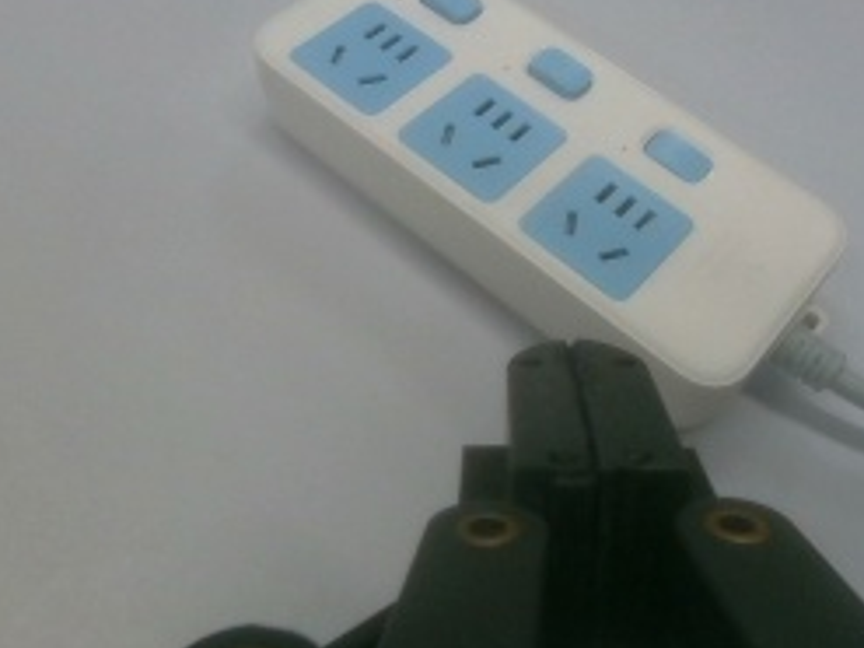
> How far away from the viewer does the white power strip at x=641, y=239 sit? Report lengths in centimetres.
It's about 19.2 centimetres away.
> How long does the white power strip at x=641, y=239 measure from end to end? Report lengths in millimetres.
165 millimetres, roughly.
